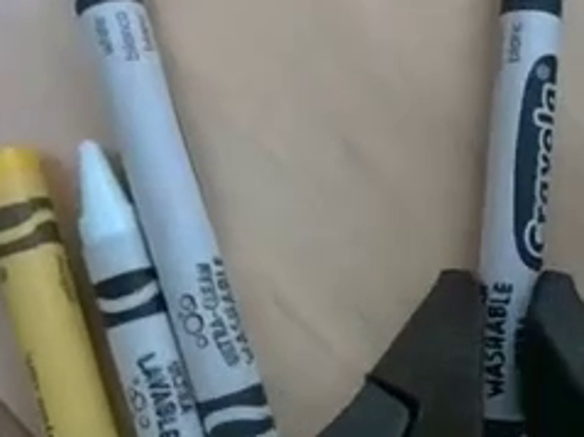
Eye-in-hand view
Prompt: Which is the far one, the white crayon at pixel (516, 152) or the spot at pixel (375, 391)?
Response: the white crayon at pixel (516, 152)

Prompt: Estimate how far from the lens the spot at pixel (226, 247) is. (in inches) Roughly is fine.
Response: about 4 in

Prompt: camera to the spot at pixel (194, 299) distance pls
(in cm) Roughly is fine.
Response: about 11 cm

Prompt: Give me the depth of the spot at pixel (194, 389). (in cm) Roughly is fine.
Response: about 11 cm

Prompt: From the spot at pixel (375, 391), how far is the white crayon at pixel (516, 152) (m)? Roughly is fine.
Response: about 0.04 m

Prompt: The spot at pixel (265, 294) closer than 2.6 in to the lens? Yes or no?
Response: no

